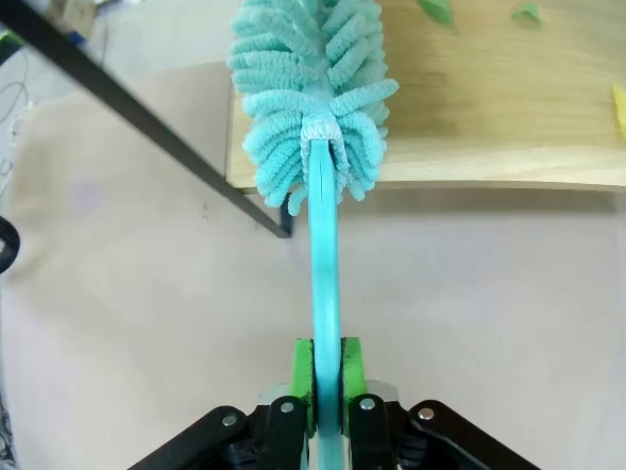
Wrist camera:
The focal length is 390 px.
Question: Estimate, in the real 3D scene, the distance from the point at (227, 93) to the point at (27, 317).
(a) 39.1 centimeters
(b) 19.9 centimeters
Answer: a

Question: What depth would a depth sensor at the camera report for the point at (27, 317)?
(a) 41.1 centimeters
(b) 22.9 centimeters
(c) 73.7 centimeters
Answer: a

Question: How far into the scene is the point at (514, 153), counting from the camera?
(a) 8.4 centimeters
(b) 77.4 centimeters
(c) 17.6 centimeters
(d) 36.9 centimeters
Answer: c

